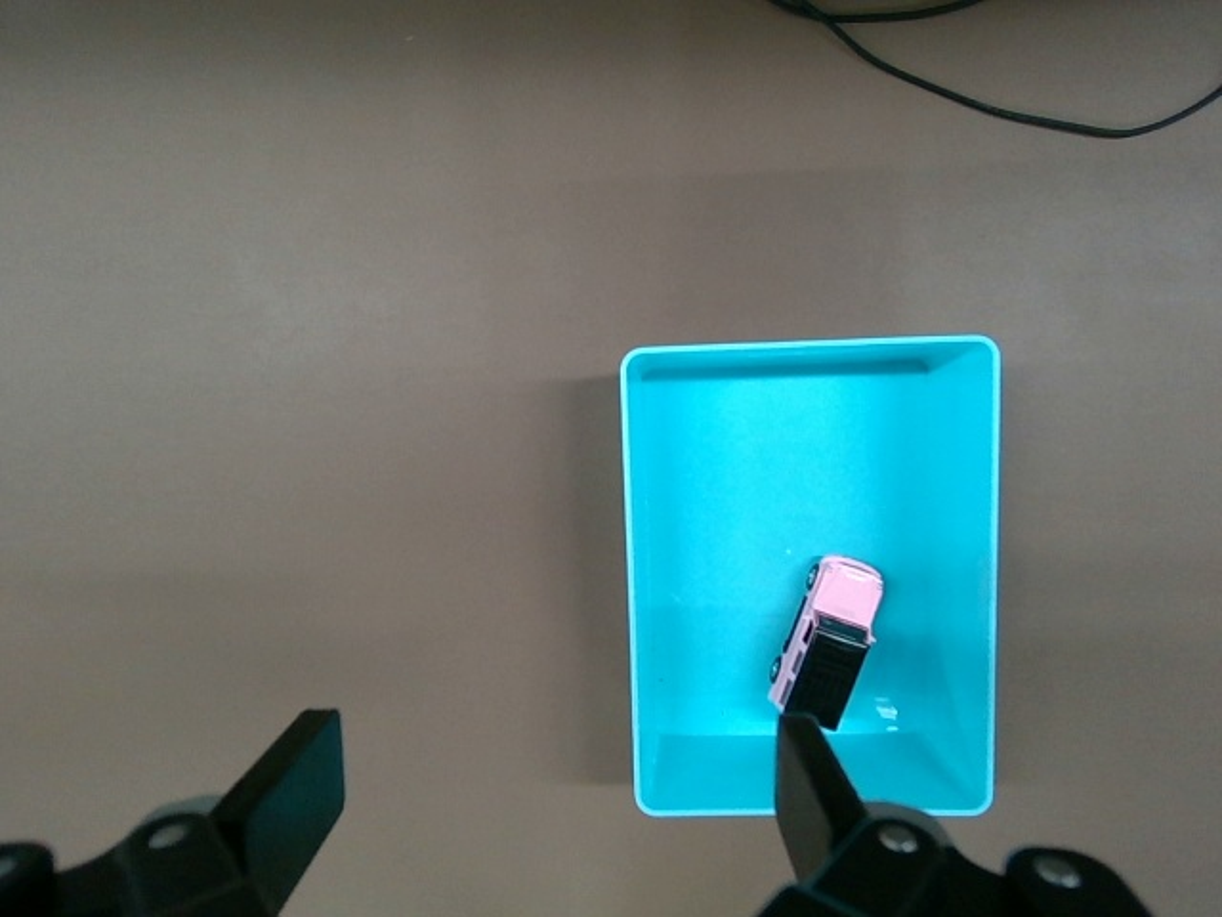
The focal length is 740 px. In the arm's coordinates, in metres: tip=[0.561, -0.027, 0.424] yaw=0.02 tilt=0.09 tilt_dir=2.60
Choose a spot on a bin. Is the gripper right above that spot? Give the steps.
Bin: pixel (638, 574)
Going straight down, the gripper lands at: (633, 523)
Offset right in the picture ~ 0.002 m
Offset up in the picture ~ -0.038 m
Picture right, in the arm's axes = (cos(yaw), sin(yaw)) = (cos(0.02), sin(0.02)) = (1.000, 0.020)
Picture up, in the arm's axes = (-sin(yaw), cos(yaw)) = (-0.020, 1.000)
Move = offset right * picture right + offset up * picture up = 0.002 * (1.000, 0.020) + (-0.038) * (-0.020, 1.000) = (0.003, -0.038) m
Target = tip + move = (0.561, -0.027) + (0.003, -0.038) = (0.564, -0.065) m
Distance to move = sqrt(0.003**2 + (-0.038)**2) = 0.038 m
Lined up (within 0.02 m)? 0.038 >= 0.02, so no
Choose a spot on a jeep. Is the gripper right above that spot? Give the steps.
Jeep: pixel (831, 631)
Going straight down, the gripper lands at: (633, 523)
Offset right in the picture ~ 0.135 m
Offset up in the picture ~ -0.083 m
Picture right, in the arm's axes = (cos(yaw), sin(yaw)) = (cos(0.02), sin(0.02)) = (1.000, 0.020)
Picture up, in the arm's axes = (-sin(yaw), cos(yaw)) = (-0.020, 1.000)
Move = offset right * picture right + offset up * picture up = 0.135 * (1.000, 0.020) + (-0.083) * (-0.020, 1.000) = (0.137, -0.080) m
Target = tip + move = (0.561, -0.027) + (0.137, -0.080) = (0.698, -0.107) m
Distance to move = sqrt(0.137**2 + (-0.080)**2) = 0.159 m
Lined up (within 0.02 m)? 0.159 >= 0.02, so no
